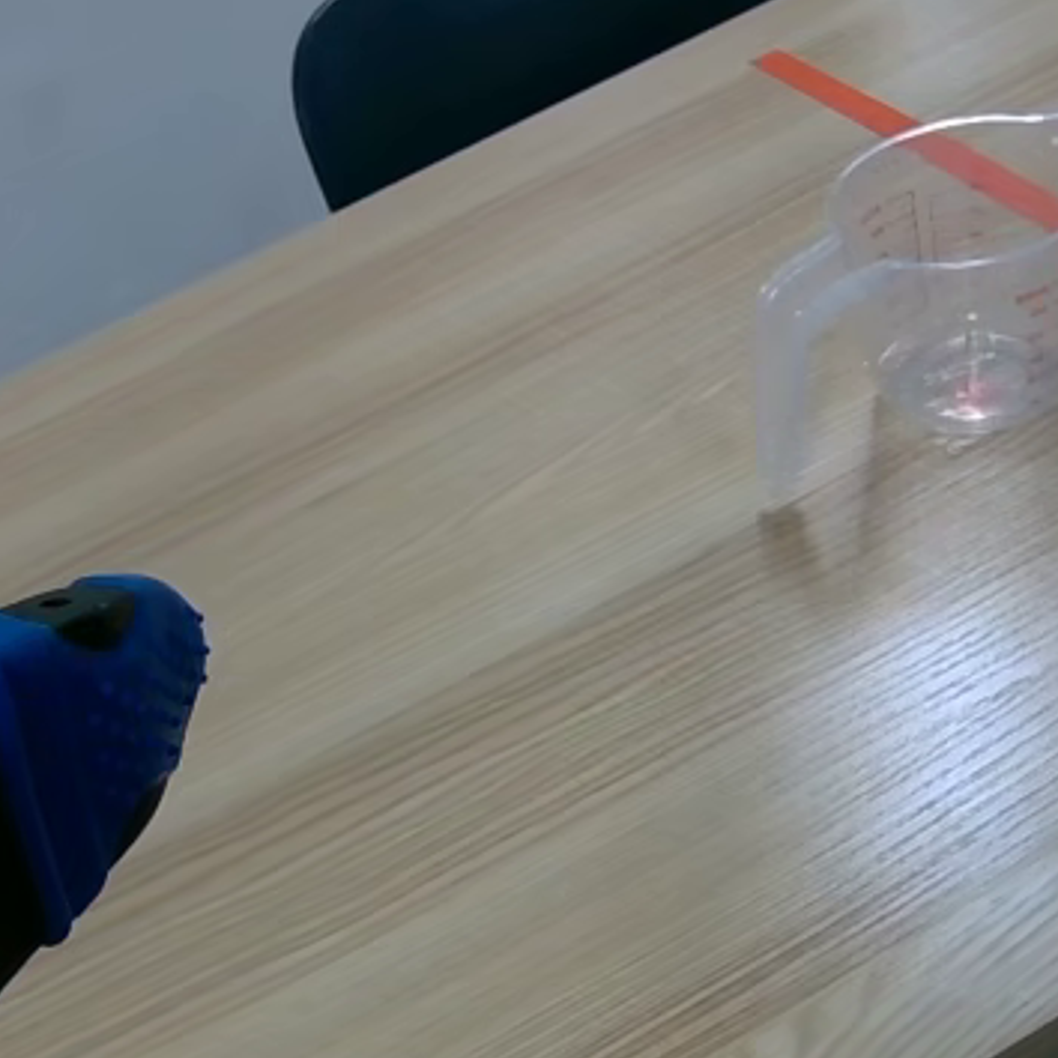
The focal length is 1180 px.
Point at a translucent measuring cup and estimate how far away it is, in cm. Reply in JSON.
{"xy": [1005, 285], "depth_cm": 37.0}
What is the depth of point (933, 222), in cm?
43.6
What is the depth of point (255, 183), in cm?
111.9
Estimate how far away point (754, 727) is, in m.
0.370
